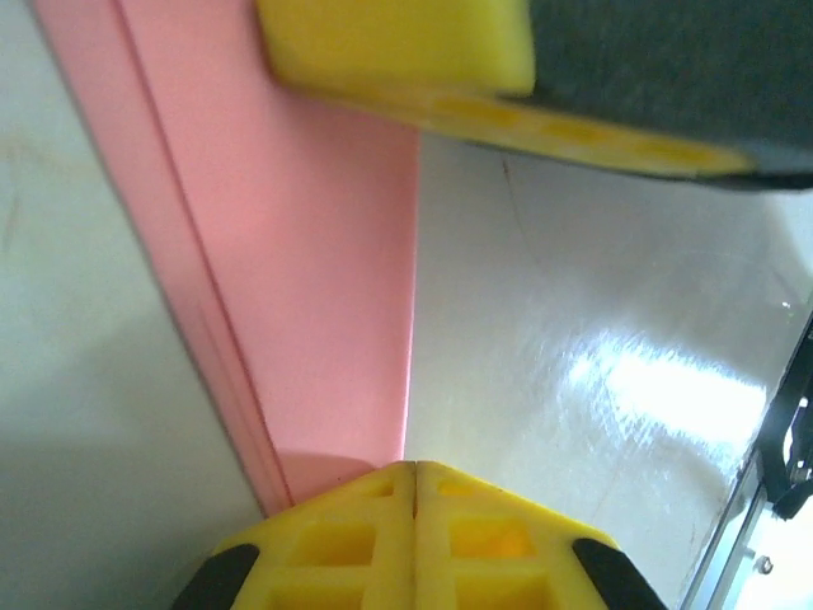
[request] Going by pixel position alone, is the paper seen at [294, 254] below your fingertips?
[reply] no
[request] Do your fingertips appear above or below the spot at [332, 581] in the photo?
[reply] above
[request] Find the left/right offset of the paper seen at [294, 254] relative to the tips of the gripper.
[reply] 1.9 cm left
